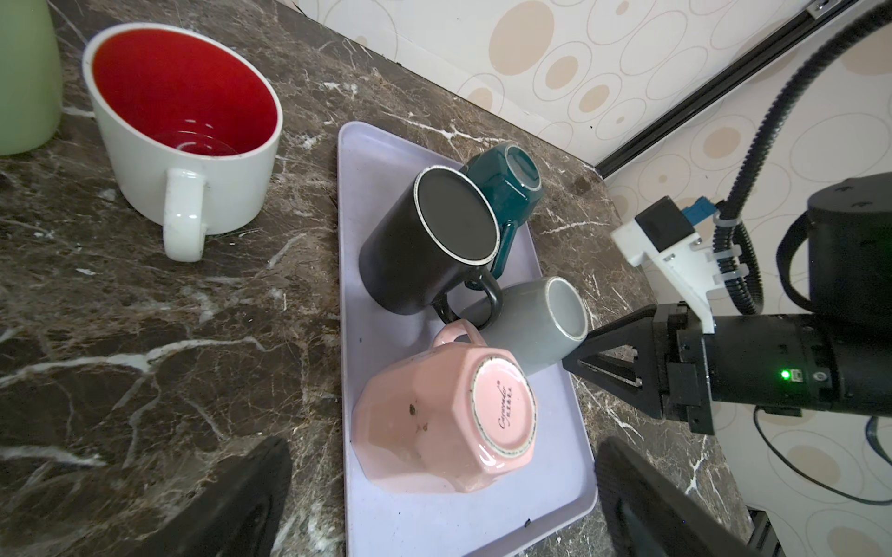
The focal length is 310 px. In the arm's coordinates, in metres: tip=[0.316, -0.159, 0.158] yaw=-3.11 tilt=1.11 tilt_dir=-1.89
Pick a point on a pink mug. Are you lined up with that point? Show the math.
Pink mug: at (435, 424)
Where the gripper would land if it went straight down: (307, 470)
Offset right in the picture ≈ 0.033 m
Offset up in the picture ≈ 0.017 m
Picture right, in the arm's axes = (cos(yaw), sin(yaw)) = (cos(-3.11), sin(-3.11)) = (-1.000, -0.032)
Picture up, in the arm's axes = (-sin(yaw), cos(yaw)) = (0.032, -1.000)
Move = offset right × picture right + offset up × picture up = 0.033 × (-1.000, -0.032) + 0.017 × (0.032, -1.000) = (-0.032, -0.018) m
Target = tip + move = (0.316, -0.159) + (-0.032, -0.018) = (0.284, -0.177) m
Distance to move = √((-0.032)² + (-0.018)²) = 0.037 m
Lined up (within 0.02 m)? 0.037 ≥ 0.02, so no
